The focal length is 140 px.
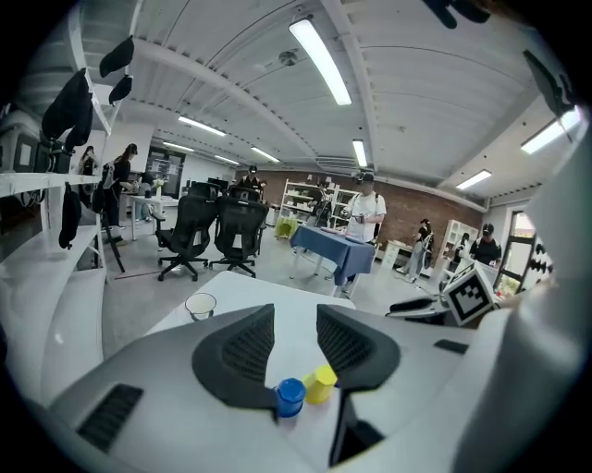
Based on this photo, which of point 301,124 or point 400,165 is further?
point 400,165

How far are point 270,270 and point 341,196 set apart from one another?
136.98 inches

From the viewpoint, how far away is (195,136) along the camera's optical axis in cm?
366.2

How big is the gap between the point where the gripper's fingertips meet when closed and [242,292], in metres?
0.479

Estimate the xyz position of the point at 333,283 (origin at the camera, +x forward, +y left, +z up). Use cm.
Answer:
(214.0, -62.8, -75.4)

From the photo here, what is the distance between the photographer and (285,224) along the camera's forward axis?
3857 millimetres

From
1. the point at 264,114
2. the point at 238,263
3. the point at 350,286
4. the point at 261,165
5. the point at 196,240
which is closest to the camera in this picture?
the point at 196,240

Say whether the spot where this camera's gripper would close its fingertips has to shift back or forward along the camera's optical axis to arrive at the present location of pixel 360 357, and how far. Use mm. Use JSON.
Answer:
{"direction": "back", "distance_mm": 46}

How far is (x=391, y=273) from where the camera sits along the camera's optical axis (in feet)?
10.388

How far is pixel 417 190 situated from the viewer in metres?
3.412

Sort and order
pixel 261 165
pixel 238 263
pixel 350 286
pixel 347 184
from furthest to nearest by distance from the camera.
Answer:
1. pixel 261 165
2. pixel 347 184
3. pixel 350 286
4. pixel 238 263

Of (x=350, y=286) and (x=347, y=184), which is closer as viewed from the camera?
(x=350, y=286)

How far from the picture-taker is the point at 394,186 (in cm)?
375.4

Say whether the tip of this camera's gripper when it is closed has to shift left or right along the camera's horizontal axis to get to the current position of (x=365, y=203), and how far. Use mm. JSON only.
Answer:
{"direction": "right", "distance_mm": 958}

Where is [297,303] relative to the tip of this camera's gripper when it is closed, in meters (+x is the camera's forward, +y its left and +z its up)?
(0.412, -0.004, -0.213)

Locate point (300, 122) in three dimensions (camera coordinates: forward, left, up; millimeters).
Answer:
(2596, -129, 2545)

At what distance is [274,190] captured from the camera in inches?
227.67

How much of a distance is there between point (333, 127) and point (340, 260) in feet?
9.598

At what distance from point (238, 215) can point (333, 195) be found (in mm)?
3617

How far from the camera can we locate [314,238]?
1602 millimetres

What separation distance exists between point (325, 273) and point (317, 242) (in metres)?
1.087

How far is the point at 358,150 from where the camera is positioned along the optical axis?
251.5 cm

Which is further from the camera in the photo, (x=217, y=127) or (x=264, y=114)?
(x=217, y=127)

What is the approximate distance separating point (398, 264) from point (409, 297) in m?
2.069

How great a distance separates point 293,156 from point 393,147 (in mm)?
3401

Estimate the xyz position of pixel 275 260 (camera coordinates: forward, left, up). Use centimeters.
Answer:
(248.9, 34.7, -44.6)

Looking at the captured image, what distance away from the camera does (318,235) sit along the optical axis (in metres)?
1.569
